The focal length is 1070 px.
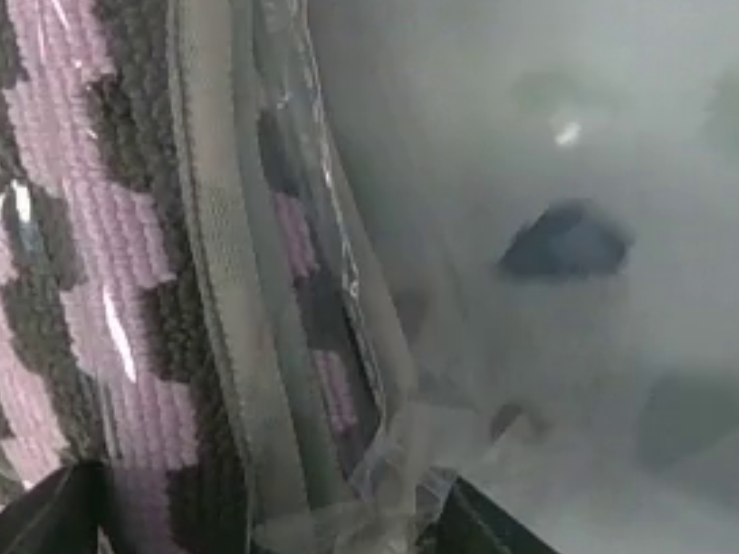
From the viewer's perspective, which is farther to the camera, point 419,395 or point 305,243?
point 419,395

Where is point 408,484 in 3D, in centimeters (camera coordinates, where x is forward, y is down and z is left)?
(15.0, 2.9, -0.5)

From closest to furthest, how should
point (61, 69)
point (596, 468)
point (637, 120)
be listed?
1. point (61, 69)
2. point (637, 120)
3. point (596, 468)

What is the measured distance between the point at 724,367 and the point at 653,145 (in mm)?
31

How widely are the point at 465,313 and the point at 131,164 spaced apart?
0.062m

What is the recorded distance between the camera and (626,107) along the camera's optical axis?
139 millimetres

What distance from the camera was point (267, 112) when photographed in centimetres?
12.7

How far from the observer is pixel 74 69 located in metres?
0.118

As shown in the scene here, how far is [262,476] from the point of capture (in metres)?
0.134

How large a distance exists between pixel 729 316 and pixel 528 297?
0.028m

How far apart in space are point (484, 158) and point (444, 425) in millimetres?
45

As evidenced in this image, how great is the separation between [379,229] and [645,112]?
45mm

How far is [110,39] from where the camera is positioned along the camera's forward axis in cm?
11.6

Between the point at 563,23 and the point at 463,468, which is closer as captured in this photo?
the point at 563,23

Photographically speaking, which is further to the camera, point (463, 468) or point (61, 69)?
point (463, 468)

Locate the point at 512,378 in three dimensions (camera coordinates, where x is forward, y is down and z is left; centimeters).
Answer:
(16.2, 1.5, -2.1)

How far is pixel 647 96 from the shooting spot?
0.136 metres

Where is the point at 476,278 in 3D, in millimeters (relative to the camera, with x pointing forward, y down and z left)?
(159, 0, -15)

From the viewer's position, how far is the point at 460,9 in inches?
5.74

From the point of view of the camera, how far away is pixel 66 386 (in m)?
0.136

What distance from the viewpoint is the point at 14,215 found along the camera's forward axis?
129 mm

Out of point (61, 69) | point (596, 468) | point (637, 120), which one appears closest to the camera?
point (61, 69)

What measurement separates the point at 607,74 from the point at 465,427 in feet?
0.198
